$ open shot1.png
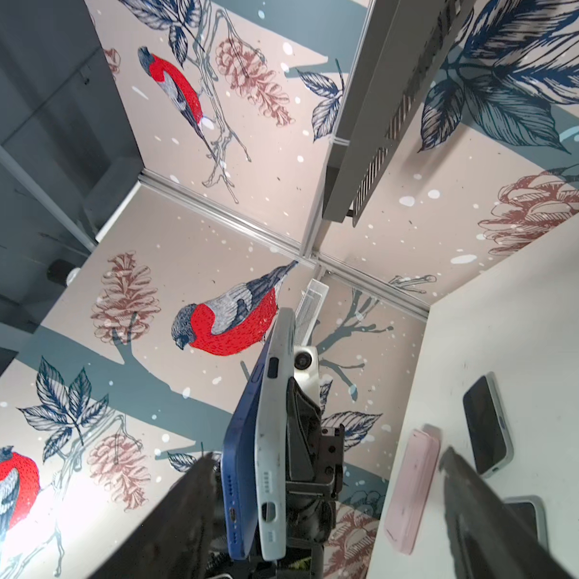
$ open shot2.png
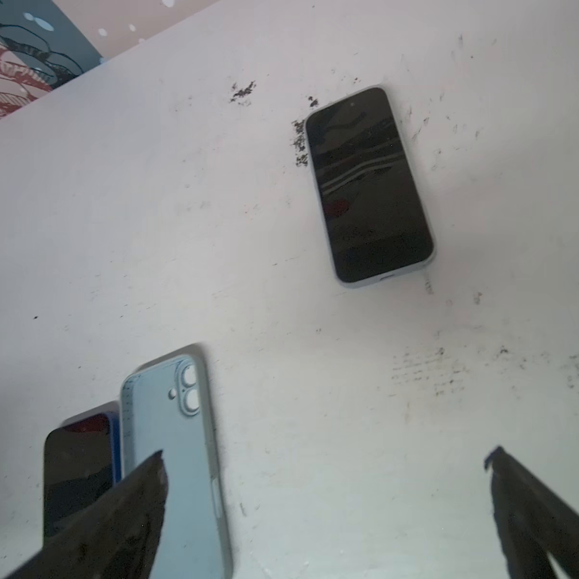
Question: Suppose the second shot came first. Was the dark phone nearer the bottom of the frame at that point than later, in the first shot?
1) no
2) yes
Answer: 1)

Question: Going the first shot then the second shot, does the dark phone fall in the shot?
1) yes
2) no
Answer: 2)

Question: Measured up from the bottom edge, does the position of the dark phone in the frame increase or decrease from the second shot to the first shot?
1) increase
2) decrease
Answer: 2)

